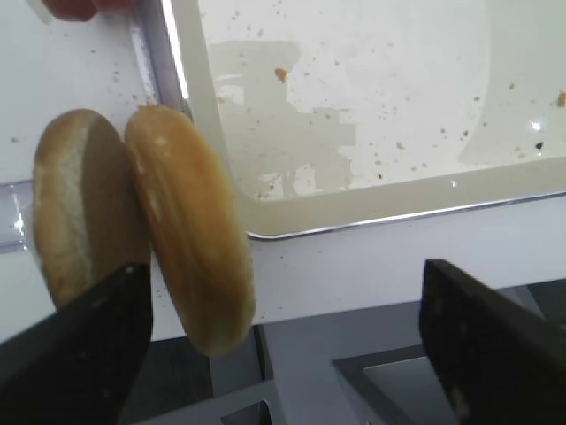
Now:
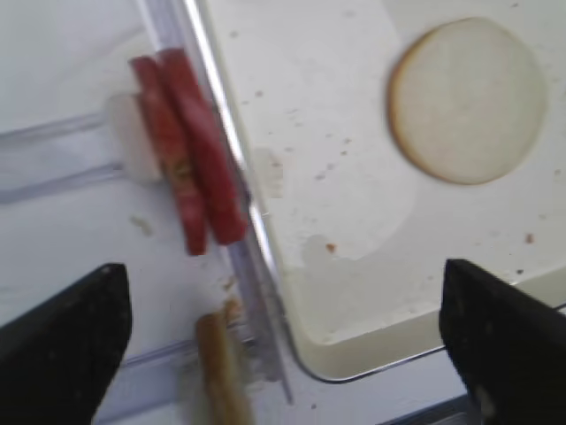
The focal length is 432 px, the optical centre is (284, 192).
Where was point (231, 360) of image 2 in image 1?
[74, 142]
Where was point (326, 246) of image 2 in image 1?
[272, 74]
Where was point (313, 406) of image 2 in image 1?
hidden
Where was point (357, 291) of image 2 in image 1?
[308, 141]
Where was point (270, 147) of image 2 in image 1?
out of view
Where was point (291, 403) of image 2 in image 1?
hidden
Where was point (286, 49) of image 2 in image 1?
out of view
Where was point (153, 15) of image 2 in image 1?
out of view
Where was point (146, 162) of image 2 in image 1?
out of view
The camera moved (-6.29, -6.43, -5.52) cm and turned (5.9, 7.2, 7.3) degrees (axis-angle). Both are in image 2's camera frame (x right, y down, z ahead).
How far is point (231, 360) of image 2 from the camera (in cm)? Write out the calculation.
Match in image 1: (74, 142)
Lens distortion: small
Corrected for the turn = (74, 142) rotated by (-5.9, -7.2, -7.3) degrees = (1, 217)
Disparity in x = 1 - 231 = -230 px
Pixels from centre = 1 - 284 = -283 px
Depth = (focal length · move right - pixels from centre · move ahead) / disparity = (432 · (-6.29) - (-283) · (-5.52)) / (-230) = (-2717.28 - 1562.16) / (-230) = -4279.44 / (-230) = 18.6 cm
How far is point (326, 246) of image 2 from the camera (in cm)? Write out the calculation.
Match in image 1: (272, 74)
Lens distortion: small
Corrected for the turn = (272, 74) rotated by (-5.9, -7.2, -7.3) degrees = (206, 125)
Disparity in y = 125 - 246 = -121 px
Pixels from centre = 125 - 192 = -67 px
Depth = (focal length · move down - pixels from centre · move ahead) / disparity = (432 · (-6.43) - (-67) · (-5.52)) / (-121) = (-2777.76 - 369.84) / (-121) = -3147.6 / (-121) = 26.0 cm
